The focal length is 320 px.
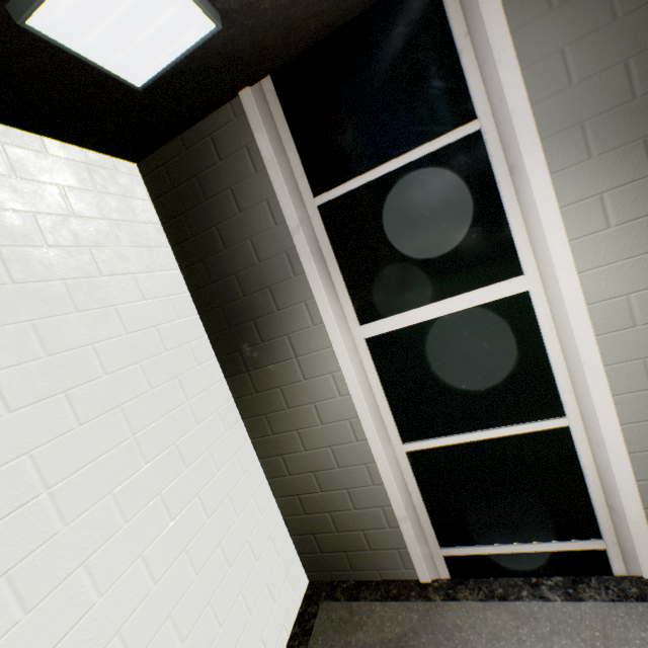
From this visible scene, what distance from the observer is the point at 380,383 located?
222 centimetres

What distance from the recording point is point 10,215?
56.6 inches

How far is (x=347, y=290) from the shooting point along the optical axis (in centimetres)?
216

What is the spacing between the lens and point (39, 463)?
1.27m

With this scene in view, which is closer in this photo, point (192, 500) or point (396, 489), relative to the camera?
point (192, 500)

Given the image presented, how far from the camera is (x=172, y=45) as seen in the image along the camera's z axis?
1.37 metres

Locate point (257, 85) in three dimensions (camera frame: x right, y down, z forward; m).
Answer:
(-0.40, -1.45, 1.96)

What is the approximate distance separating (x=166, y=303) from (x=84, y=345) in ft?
1.98

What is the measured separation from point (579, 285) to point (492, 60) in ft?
3.78

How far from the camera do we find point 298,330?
2.12 m

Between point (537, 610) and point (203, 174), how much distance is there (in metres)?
3.27

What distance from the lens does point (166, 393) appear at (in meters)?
1.89

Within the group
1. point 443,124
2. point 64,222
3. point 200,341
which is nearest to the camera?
point 64,222

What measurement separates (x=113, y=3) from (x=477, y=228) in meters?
1.86

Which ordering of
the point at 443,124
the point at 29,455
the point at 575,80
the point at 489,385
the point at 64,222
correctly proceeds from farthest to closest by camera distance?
the point at 489,385 → the point at 443,124 → the point at 64,222 → the point at 575,80 → the point at 29,455

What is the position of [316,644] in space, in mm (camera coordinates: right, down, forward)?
(-49, 2061, 2084)

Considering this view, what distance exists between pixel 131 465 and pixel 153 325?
778 mm

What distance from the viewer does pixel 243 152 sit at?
198 centimetres

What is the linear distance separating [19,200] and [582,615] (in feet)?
11.5

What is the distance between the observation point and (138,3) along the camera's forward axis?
116cm

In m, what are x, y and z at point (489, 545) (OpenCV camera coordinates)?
(1.15, 1.53, 2.24)

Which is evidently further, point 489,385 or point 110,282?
point 489,385

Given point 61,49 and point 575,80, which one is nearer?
point 61,49
